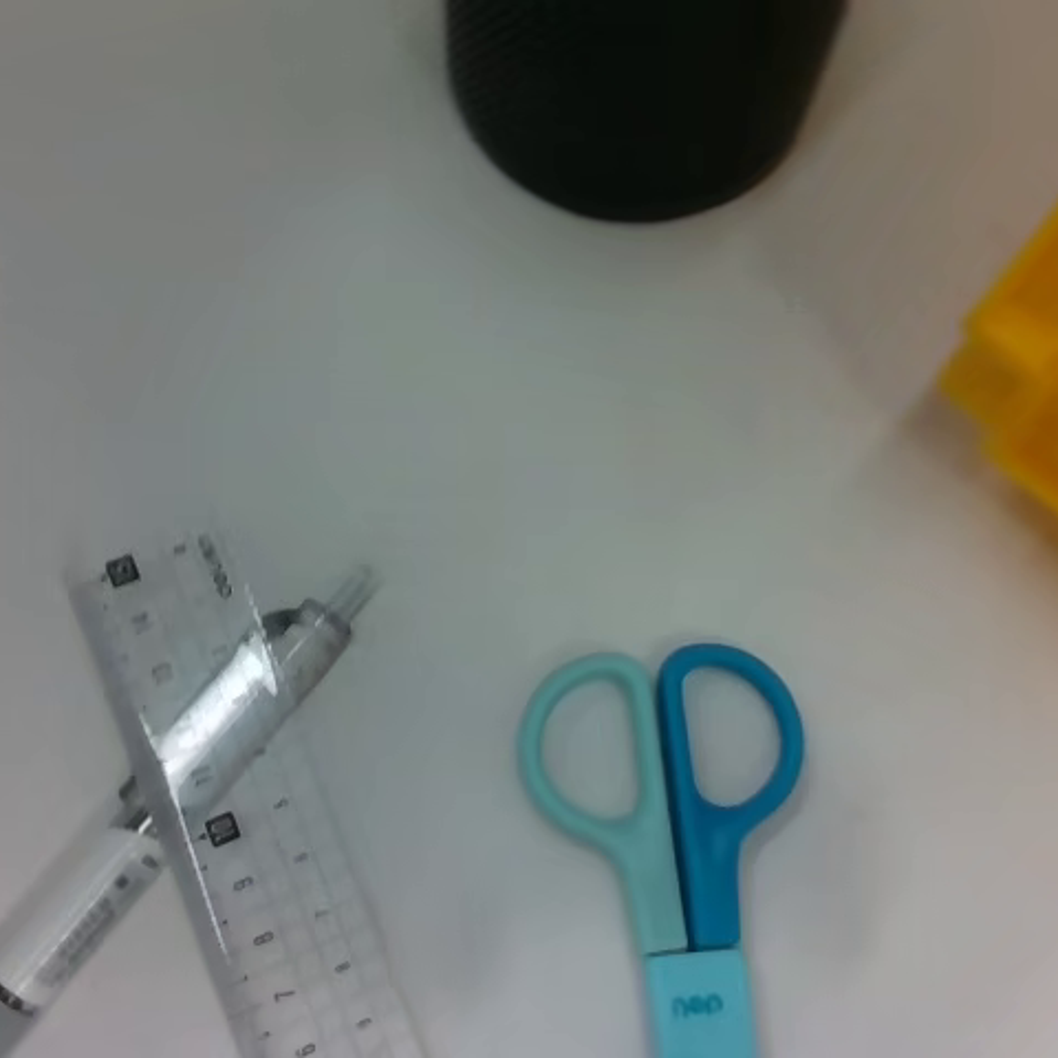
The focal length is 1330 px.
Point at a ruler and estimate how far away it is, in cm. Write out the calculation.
Pixel: (285, 924)
Endpoints: (164, 843), (320, 789)
Size in the image = √((320 − 164)² + (843 − 789)²) = 165 px
True size ≈ 2.8 cm
Depth = focal length × true size ÷ size in the image = 1330 × 2.8 ÷ 165 = 22.6 cm
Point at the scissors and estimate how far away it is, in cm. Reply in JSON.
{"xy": [675, 847], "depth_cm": 24.5}
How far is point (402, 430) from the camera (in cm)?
26.7
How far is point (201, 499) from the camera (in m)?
0.26
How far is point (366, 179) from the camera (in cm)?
28.3
